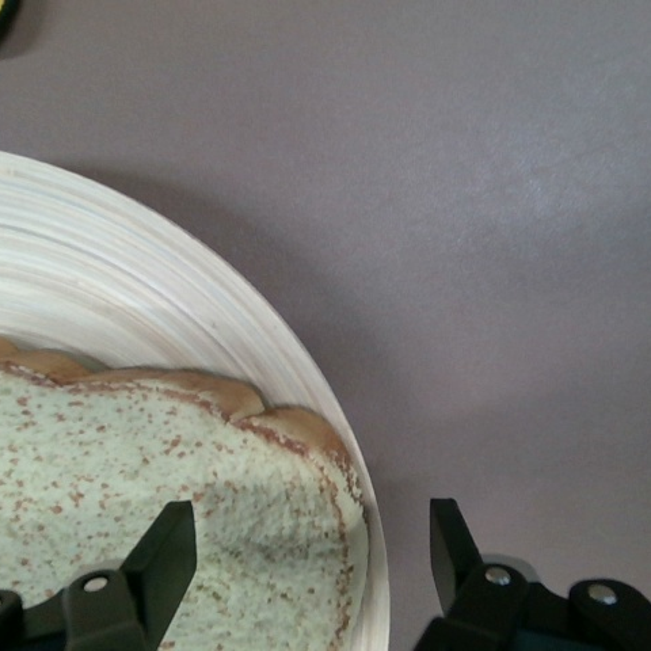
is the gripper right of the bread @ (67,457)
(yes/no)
Yes
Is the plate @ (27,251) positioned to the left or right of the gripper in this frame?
Left
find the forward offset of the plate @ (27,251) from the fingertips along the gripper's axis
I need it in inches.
0.3in
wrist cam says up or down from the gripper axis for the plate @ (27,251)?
Up
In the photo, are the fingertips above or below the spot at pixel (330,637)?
Above
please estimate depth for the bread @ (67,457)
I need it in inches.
6.1in
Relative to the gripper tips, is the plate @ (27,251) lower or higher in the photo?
Higher
